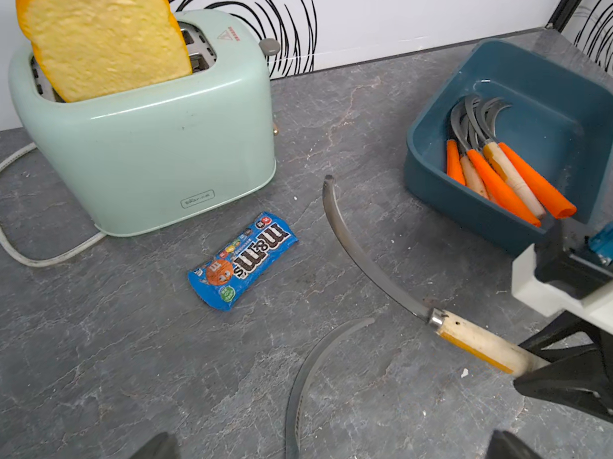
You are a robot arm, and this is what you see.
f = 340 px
To be in line with the orange-handled sickle at (519, 210), the fingertips should slide 23.9 cm right.
The gap between the jaw tips and the long blade at (306, 374) is about 26.4 cm.
In the pointing direction, the distance still to close between the jaws and the orange-handled sickle at (519, 210) is 34.1 cm.
